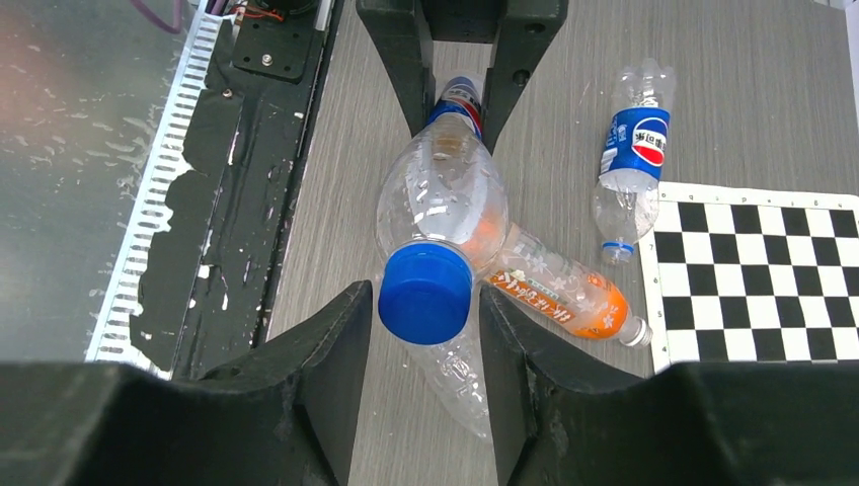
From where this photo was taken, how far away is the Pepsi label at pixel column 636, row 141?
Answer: Roughly 451 mm
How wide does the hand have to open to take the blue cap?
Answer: Roughly 29 mm
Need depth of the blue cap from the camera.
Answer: Roughly 137 mm
